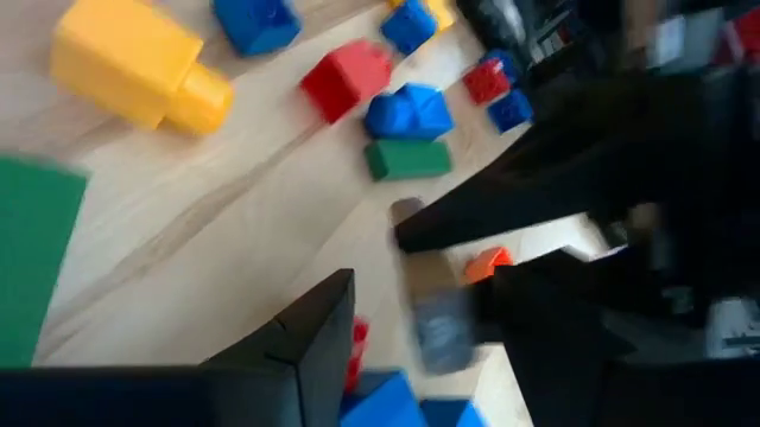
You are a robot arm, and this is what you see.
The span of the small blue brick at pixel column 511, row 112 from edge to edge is 0.037 meters.
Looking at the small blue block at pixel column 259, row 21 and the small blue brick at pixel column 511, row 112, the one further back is the small blue brick.
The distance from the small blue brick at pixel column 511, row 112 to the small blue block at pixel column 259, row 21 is 0.269 meters.
